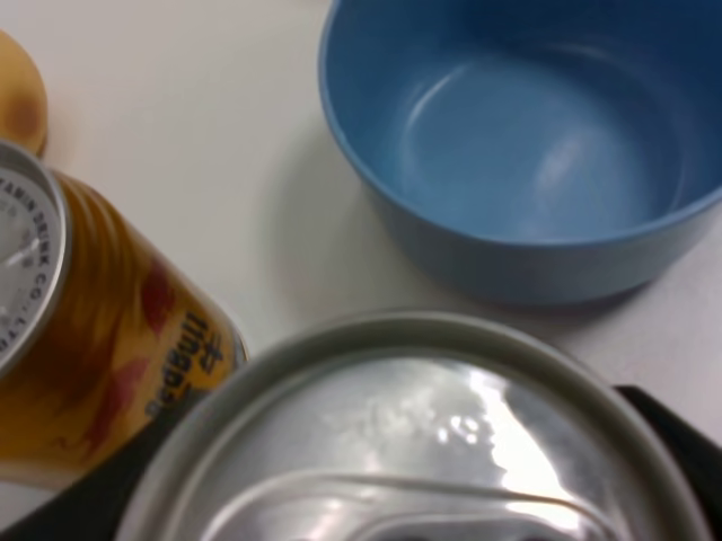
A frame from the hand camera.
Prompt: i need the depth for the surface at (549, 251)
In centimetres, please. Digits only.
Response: 17.1

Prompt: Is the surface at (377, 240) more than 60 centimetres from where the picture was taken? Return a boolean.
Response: False

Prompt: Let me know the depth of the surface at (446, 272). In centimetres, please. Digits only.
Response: 19.8

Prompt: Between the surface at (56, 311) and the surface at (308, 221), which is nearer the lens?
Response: surface at (56, 311)

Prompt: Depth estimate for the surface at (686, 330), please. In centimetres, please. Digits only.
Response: 21.9

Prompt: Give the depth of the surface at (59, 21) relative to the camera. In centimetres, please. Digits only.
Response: 30.9

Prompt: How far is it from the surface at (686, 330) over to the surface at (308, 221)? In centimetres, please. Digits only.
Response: 13.3

